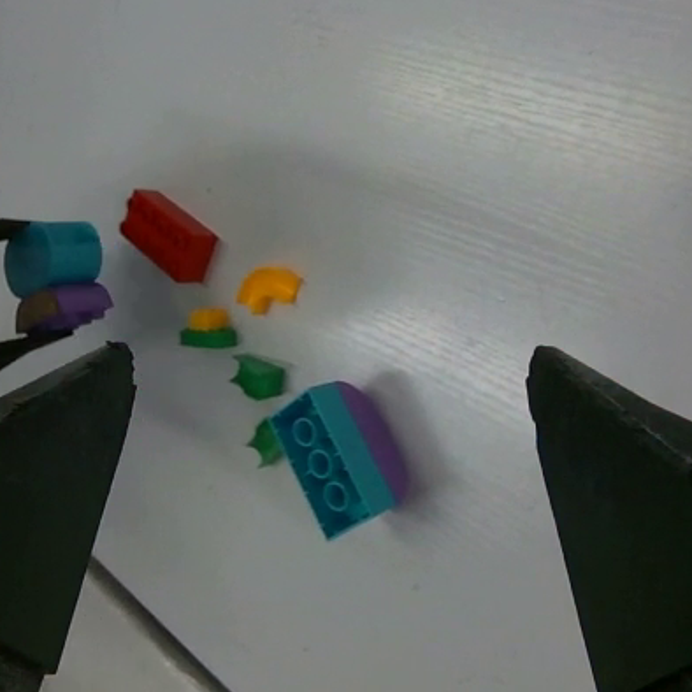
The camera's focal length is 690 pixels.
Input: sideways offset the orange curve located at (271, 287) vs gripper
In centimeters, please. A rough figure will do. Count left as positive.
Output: 4
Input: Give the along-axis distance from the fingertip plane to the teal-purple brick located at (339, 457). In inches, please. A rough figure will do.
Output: 2
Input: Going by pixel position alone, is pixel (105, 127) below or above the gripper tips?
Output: above
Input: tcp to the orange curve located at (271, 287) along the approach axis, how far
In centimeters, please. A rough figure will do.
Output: 15
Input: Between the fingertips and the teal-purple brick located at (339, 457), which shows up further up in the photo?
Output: the fingertips
